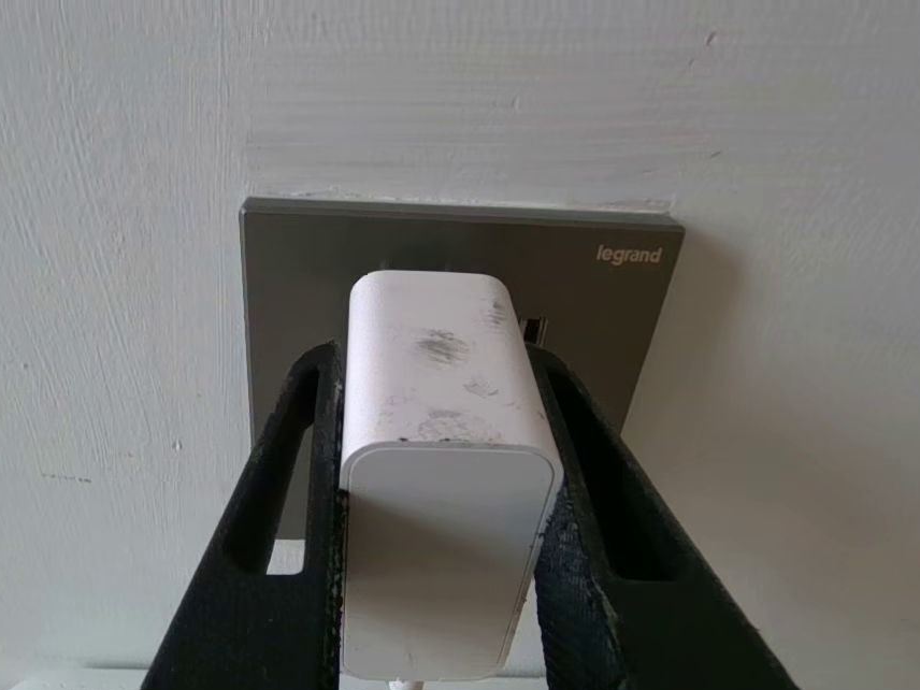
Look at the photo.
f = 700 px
What's the overall length of the white adapter in centimetres? It comes to about 7.0 cm.
How far from the camera would you say the dark-grey wall socket is in centimetres? The depth is 13.4 cm.
How wide does the hand have to open to take the white adapter in centimetres? Something like 3.0 cm.
Give me the range from the camera to the white adapter. [centimetres] Around 9.8 cm.
